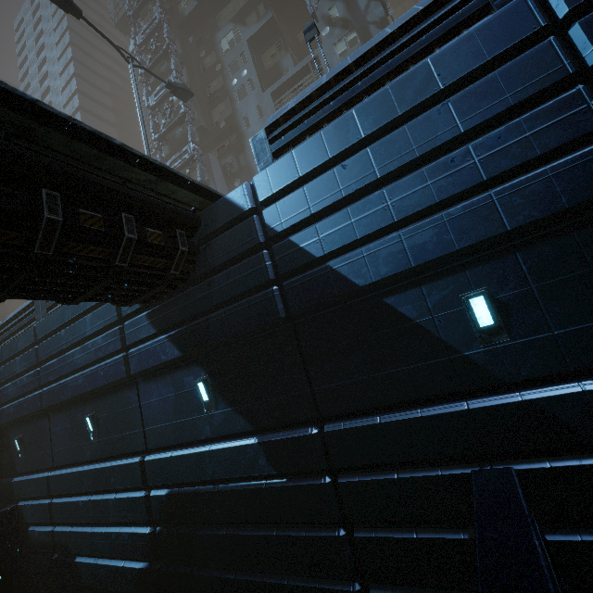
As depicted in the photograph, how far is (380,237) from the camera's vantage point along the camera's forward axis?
19.2ft

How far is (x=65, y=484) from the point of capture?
1067cm

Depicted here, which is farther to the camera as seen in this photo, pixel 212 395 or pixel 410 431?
pixel 212 395

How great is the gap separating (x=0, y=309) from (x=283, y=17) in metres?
61.8

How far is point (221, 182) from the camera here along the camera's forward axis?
2650 centimetres

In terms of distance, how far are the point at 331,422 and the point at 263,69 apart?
32.2m

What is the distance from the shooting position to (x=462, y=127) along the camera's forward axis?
5074 mm

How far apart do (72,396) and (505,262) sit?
536 inches

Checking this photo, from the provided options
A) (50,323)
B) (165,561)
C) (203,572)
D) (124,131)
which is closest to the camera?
(203,572)

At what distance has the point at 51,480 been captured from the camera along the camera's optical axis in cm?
1116

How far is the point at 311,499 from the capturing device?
237 inches

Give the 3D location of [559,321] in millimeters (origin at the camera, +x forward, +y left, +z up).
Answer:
(4477, -3966, -371)

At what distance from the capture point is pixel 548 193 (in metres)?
4.46

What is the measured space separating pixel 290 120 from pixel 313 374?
20.3ft

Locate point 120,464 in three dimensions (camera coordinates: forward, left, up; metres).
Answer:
(9.16, 5.42, -5.19)

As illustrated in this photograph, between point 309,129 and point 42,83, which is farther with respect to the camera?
point 42,83

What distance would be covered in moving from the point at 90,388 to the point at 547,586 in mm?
12065

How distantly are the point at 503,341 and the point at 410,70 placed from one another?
16.9ft

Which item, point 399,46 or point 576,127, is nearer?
point 576,127

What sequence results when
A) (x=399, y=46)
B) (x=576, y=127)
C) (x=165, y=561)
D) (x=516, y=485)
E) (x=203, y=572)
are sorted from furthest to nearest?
(x=165, y=561), (x=203, y=572), (x=399, y=46), (x=576, y=127), (x=516, y=485)

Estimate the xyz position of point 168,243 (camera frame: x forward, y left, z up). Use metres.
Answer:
(7.07, 3.06, 1.27)

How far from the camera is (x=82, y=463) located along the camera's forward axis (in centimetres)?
1095

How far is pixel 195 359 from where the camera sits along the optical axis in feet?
26.7
